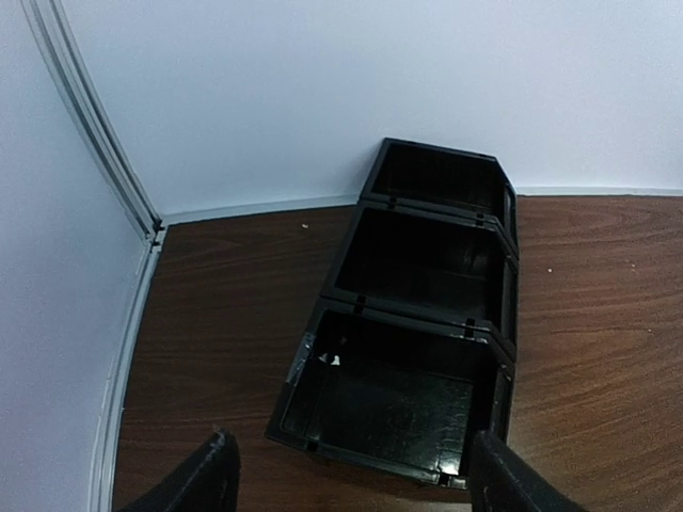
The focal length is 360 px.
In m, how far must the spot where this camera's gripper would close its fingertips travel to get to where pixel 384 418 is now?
0.226

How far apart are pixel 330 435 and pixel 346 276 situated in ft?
0.477

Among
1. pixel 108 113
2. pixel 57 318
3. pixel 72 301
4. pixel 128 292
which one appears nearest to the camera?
pixel 57 318

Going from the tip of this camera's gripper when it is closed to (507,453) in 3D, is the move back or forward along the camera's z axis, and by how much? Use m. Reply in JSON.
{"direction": "back", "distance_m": 0.018}

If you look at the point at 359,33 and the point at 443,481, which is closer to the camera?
the point at 443,481

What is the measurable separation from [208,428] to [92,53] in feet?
1.413

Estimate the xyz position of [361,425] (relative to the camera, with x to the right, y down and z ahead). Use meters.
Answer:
(0.010, 0.140, 0.299)

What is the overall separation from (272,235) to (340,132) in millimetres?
154

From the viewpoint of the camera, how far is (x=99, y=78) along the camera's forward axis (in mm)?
316

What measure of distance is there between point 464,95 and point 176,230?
42.1 cm

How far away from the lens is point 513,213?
40.2 centimetres

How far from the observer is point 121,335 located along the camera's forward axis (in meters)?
0.369

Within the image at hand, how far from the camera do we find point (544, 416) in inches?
11.32

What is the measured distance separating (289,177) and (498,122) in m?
0.289

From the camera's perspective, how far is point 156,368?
338 mm

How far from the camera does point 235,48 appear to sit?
323 millimetres

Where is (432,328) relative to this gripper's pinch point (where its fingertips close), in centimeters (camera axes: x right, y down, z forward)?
(6.2, -0.6, 17.6)

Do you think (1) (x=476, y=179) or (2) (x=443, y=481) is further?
(1) (x=476, y=179)

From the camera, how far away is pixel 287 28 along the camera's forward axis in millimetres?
314

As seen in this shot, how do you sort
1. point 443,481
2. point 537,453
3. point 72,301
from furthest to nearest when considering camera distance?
point 72,301 > point 537,453 > point 443,481

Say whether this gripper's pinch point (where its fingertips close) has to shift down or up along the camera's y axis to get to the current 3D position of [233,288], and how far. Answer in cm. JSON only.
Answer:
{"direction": "up", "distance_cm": 2.8}

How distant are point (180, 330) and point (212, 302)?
0.161 feet

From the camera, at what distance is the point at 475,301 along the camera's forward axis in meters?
0.371

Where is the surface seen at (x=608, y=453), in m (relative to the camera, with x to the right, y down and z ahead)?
(0.251, 0.181, 0.254)

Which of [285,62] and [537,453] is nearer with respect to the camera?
[537,453]

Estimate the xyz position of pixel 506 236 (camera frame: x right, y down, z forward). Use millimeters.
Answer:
(158, -31, 340)

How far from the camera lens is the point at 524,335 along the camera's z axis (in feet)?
1.121
